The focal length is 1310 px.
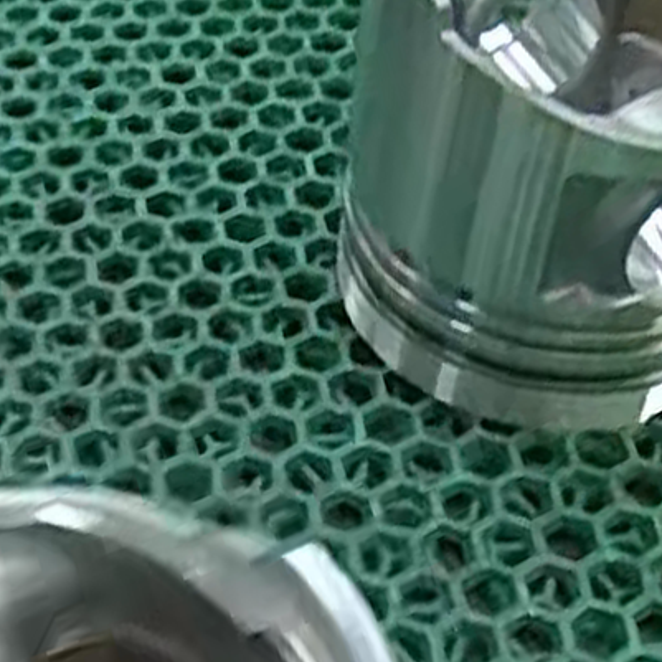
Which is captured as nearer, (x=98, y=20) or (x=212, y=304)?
(x=212, y=304)

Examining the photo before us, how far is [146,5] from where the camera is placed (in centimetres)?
36.3

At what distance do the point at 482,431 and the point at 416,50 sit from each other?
7.7 cm

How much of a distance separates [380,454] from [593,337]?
0.155 feet

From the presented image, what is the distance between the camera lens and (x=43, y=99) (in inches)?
13.08

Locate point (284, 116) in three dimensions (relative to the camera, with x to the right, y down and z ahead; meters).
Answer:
(-0.012, -0.054, 0.335)

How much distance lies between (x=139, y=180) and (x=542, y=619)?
14.3 centimetres

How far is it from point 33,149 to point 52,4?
0.062m

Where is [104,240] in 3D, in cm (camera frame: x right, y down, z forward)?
(-5.2, -2.1, 30.0)

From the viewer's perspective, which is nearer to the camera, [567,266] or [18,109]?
[567,266]

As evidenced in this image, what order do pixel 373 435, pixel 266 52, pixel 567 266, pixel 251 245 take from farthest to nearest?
pixel 266 52 > pixel 251 245 > pixel 373 435 > pixel 567 266

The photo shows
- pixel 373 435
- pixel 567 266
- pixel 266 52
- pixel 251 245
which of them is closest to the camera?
pixel 567 266

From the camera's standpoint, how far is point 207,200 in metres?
0.310

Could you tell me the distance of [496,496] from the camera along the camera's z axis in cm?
25.9

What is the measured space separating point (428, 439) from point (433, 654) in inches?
1.88

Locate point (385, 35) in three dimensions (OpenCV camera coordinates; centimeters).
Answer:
(1.0, -5.5, 24.7)

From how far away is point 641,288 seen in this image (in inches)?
9.83

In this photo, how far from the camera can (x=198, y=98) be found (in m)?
0.337

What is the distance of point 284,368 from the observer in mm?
277

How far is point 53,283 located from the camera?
11.47 inches

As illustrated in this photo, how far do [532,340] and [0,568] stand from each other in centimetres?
13.0

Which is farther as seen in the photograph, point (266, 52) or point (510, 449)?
point (266, 52)

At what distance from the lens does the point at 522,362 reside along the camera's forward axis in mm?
266
